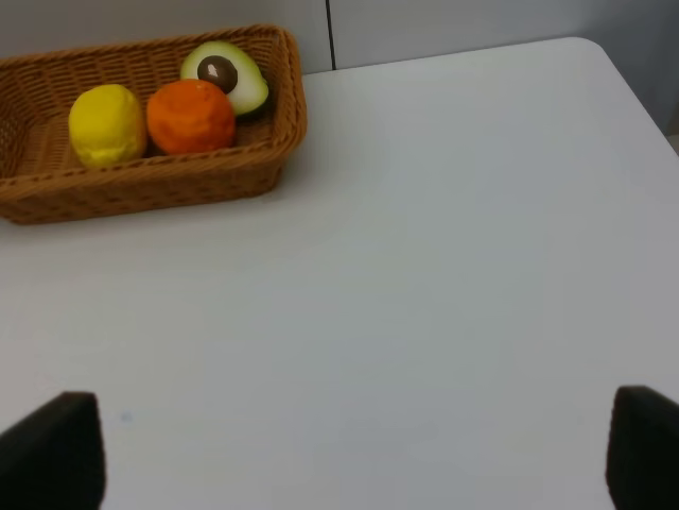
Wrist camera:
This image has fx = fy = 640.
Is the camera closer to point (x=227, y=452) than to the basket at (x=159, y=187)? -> yes
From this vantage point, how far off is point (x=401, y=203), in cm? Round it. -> Roughly 53 centimetres.
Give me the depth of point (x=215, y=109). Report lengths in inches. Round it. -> About 21 inches from the camera.
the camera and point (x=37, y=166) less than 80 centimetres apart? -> yes
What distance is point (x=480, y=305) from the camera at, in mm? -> I'd estimate 455 millimetres.
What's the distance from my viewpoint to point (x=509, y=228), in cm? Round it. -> The camera is 50 centimetres from point (x=509, y=228).
